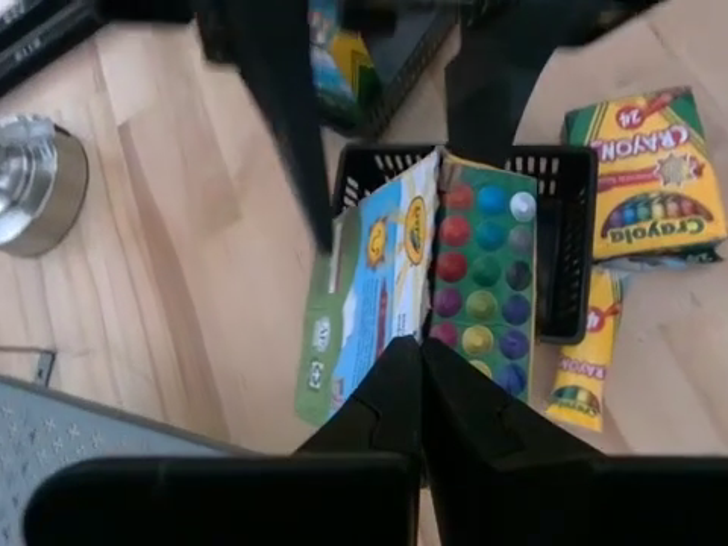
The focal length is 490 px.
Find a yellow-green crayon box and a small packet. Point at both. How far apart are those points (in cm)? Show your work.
Yellow-green crayon box: pixel (662, 219), depth ≈ 28.3 cm
Small packet: pixel (574, 408), depth ≈ 27.7 cm
Gap across the image ≈ 12.1 cm
Depth gap = 28.3 - 27.7 = 0.6 cm
Total distance = sqrt(gap across the image^2 + depth gap^2) = sqrt(12.1^2 + 0.6^2) = 12.1 cm
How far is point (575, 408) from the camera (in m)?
0.277
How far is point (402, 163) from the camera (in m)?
0.324
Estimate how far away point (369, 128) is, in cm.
36.2
